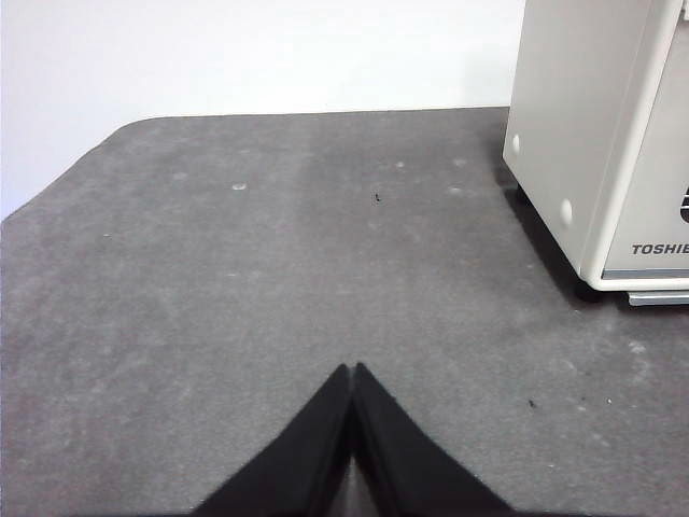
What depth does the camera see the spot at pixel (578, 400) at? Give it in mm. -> 264 millimetres.
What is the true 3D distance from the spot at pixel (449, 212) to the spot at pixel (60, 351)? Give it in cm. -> 32.0 centimetres.
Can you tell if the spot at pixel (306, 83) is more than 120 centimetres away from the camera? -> No.
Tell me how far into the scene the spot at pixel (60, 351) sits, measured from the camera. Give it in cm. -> 30.8 centimetres.
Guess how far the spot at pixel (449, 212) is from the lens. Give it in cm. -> 44.5 centimetres.
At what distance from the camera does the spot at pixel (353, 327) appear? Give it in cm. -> 31.8 centimetres.
